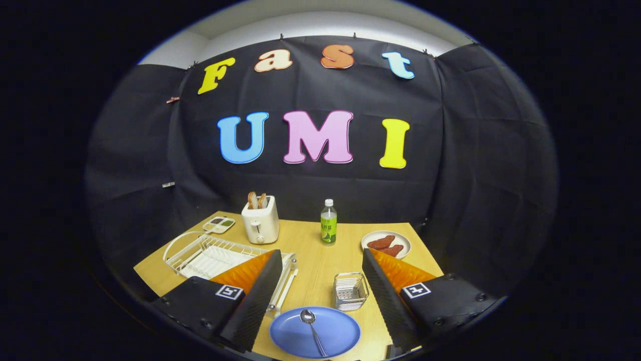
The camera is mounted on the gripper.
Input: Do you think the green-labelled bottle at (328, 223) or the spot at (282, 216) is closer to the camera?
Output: The green-labelled bottle at (328, 223)
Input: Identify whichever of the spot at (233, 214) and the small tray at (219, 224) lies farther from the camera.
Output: The spot at (233, 214)
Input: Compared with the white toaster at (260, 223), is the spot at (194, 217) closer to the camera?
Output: Nope
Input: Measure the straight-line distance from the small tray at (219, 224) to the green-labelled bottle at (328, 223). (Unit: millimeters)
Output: 562 millimeters
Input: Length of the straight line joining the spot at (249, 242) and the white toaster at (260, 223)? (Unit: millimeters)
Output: 146 millimeters
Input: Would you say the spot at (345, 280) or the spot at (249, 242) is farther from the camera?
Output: The spot at (249, 242)
